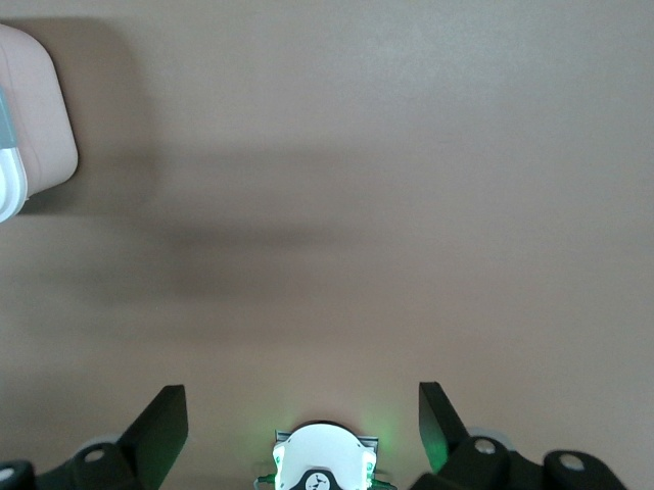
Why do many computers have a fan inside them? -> The fan moves air over the hot parts so that they don't overheat.
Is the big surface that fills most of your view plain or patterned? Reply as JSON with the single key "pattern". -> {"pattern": "plain"}
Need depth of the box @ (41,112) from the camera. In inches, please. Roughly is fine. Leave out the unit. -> 19
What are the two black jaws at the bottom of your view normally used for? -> Gripping and holding objects
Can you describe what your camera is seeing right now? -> I see a mostly bare, plain greyish-beige surface with soft shadows across it. A pale, rounded object with a blue-grey part is cut off at the upper left edge. At the bottom are two black gripper fingers, with a white device glowing faintly green between them.
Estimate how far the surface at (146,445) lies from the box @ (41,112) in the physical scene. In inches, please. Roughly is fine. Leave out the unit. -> 20
